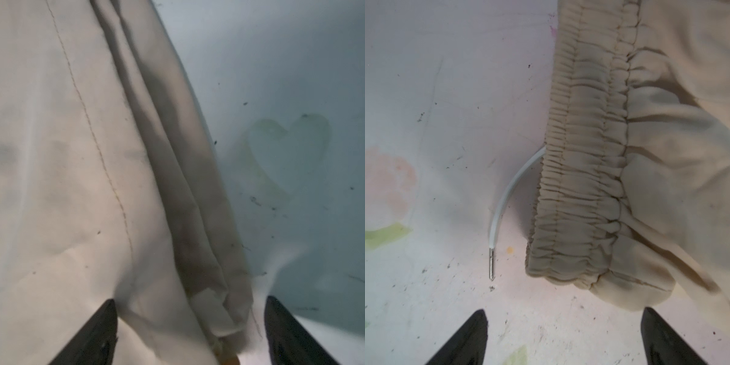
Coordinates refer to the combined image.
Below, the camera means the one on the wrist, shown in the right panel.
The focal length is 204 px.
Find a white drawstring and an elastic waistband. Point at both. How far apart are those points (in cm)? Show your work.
White drawstring: at (499, 205), depth ~ 13.6 cm
Elastic waistband: at (581, 158), depth ~ 13.3 cm
Gap in the image plane ~ 6.1 cm
Depth gap = 13.6 - 13.3 = 0.3 cm
Distance = sqrt(gap in the image plane**2 + depth gap**2) = sqrt(6.1**2 + 0.3**2) = 6.1 cm
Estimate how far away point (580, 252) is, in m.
0.132
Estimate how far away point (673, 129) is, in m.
0.138
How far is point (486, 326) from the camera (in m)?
0.093
